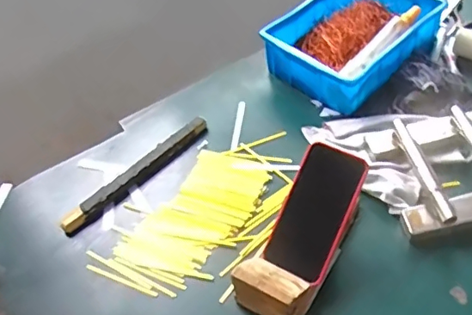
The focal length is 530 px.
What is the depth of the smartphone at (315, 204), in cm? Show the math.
Opposite edges: (343, 151), (291, 273)
Physical span parallel to the image plane ≈ 16.2 cm
Apparent span = √((343 - 291)² + (273 - 151)²) = 133 px
Distance = focal length × physical span / apparent span = 530 × 16.2 / 133 = 64.6 cm
